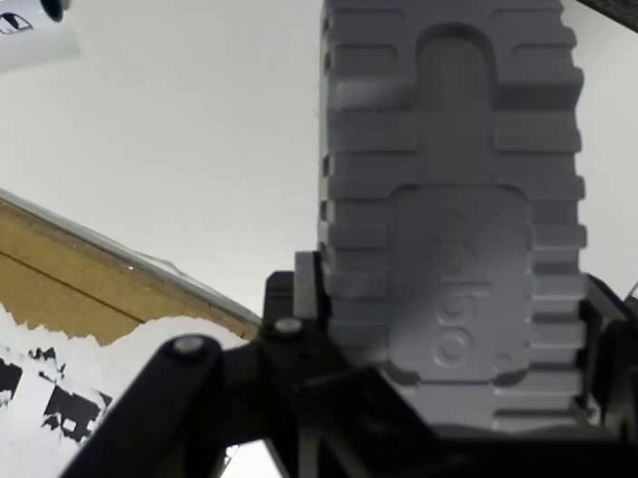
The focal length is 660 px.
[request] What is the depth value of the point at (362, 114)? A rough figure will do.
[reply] The camera is separated from the point at (362, 114) by 14 cm.
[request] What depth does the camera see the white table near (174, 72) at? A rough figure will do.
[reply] Measured from the camera, the white table near (174, 72) is 27 cm away.
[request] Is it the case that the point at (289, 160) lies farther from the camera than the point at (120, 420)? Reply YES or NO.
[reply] YES.
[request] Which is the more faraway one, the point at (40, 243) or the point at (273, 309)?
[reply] Comparing the point at (273, 309) and the point at (40, 243), the more distant object is the point at (40, 243).
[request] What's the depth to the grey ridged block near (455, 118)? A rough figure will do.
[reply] From where the picture was taken, the grey ridged block near (455, 118) is about 14 cm away.
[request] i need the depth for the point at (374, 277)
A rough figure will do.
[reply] From the lens, the point at (374, 277) is about 14 cm away.
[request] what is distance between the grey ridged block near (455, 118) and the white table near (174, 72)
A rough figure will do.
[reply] The real-world distance between the grey ridged block near (455, 118) and the white table near (174, 72) is approximately 17 cm.
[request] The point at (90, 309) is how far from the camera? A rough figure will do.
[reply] Measured from the camera, the point at (90, 309) is 32 cm away.
